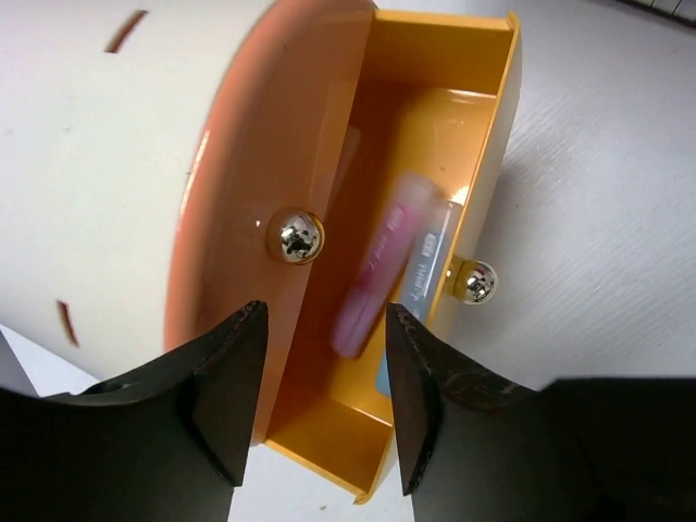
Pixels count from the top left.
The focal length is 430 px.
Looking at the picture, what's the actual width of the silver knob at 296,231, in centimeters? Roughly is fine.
2 centimeters
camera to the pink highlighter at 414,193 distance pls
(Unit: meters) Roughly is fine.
0.24 meters
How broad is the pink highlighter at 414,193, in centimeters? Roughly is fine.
2 centimeters
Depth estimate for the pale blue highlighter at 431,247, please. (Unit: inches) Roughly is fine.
9 inches
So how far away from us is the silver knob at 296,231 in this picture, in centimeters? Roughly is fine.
16 centimeters
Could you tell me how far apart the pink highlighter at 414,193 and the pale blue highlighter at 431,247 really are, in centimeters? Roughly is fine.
3 centimeters
